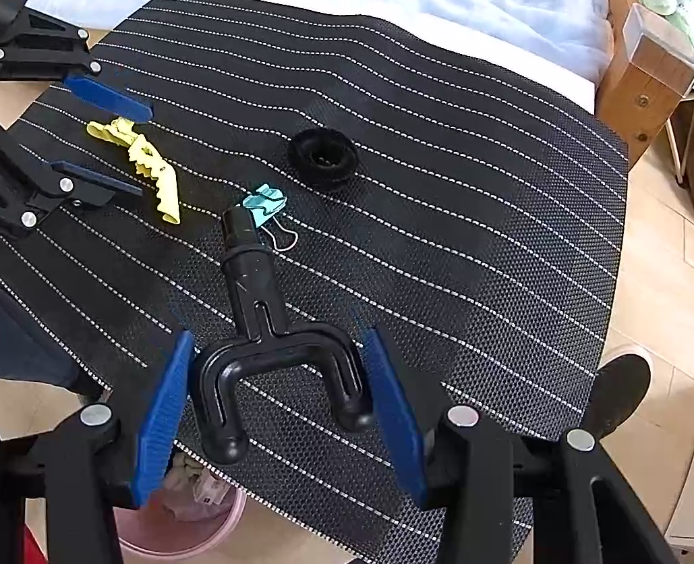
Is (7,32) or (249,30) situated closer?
(7,32)

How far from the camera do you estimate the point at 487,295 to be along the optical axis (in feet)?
0.623

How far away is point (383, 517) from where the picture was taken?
6.00 inches

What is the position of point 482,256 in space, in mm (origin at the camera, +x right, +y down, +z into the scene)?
(67, -11, 198)

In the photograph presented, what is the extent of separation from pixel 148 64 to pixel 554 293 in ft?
1.021

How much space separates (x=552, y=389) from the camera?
177mm

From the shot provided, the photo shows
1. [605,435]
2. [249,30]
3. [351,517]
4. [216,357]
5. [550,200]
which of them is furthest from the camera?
[605,435]

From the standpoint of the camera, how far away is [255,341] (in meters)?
0.114

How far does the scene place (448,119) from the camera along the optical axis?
0.233m

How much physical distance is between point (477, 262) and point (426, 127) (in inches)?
3.49

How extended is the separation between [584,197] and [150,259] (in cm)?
24.8

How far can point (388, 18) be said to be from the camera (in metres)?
0.274

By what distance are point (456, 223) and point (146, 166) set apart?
0.168 meters

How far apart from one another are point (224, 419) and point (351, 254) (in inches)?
4.36

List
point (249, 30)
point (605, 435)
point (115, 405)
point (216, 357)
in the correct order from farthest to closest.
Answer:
point (605, 435) → point (249, 30) → point (216, 357) → point (115, 405)

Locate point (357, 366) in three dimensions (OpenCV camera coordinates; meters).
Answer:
(0.003, 0.024, 0.118)

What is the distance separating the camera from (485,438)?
77 mm

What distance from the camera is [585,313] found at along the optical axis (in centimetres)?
19.3

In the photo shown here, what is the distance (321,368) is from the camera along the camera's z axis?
12.0 cm

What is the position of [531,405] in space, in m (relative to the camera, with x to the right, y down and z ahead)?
(0.086, 0.058, 0.173)

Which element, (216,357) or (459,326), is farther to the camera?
(459,326)

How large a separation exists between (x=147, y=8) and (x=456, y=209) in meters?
0.333
